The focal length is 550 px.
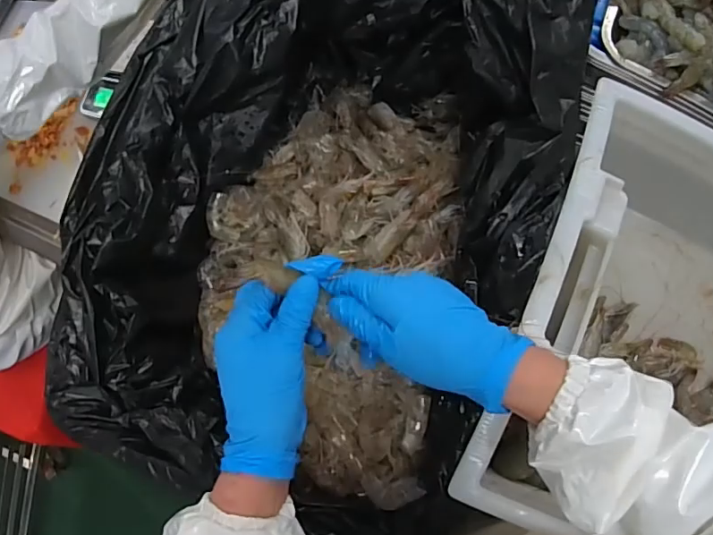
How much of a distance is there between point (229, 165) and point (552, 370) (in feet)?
1.372

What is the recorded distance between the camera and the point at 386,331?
0.338 meters

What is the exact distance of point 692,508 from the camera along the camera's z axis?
26.2 centimetres

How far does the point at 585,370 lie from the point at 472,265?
159 mm

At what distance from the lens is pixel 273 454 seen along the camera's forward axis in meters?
0.323

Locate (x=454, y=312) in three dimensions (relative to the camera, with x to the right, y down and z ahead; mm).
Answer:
(63, 28, 346)

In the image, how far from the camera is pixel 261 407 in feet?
1.074

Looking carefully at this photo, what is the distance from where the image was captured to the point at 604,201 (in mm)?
450

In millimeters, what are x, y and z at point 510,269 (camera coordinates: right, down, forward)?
(124, 0, 430)

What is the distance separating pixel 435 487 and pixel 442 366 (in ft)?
0.487

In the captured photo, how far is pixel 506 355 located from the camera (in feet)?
1.042

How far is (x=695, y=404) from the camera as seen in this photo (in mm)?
554

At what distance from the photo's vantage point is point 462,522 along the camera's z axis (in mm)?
446

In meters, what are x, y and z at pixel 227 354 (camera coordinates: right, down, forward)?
(-0.083, 0.056, 0.345)

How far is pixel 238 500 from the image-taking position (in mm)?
321
